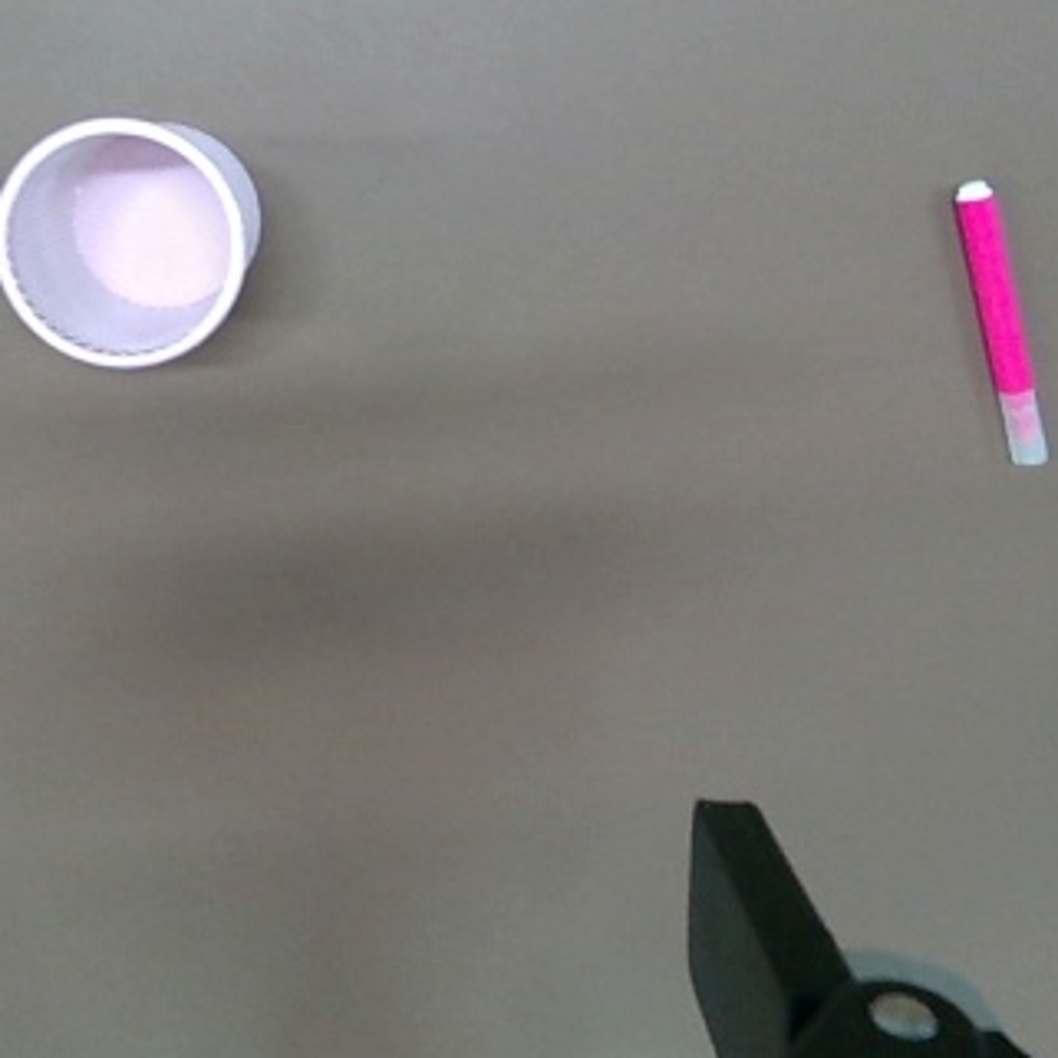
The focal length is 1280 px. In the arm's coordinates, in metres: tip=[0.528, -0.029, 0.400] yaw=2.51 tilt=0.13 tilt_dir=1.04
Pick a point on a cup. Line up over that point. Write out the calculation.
Cup: at (120, 215)
Spot straight below the gripper: (363, 289)
Error right in the image ≈ -0.103 m
Error up in the image ≈ 0.035 m
Image right, in the arm's axes = (cos(yaw), sin(yaw)) = (cos(2.51), sin(2.51)) = (-0.807, 0.590)
Image up, in the arm's axes = (-sin(yaw), cos(yaw)) = (-0.590, -0.807)
Move = error right · image right + error up · image up = -0.103 · (-0.807, 0.590) + 0.035 · (-0.590, -0.807) = (0.062, -0.089) m
Target = tip + move = (0.528, -0.029) + (0.062, -0.089) = (0.590, -0.118) m
Length of the move = √(0.062² + (-0.089)²) = 0.108 m
Lined up already (within 0.02 m)? 0.108 ≥ 0.02, so no
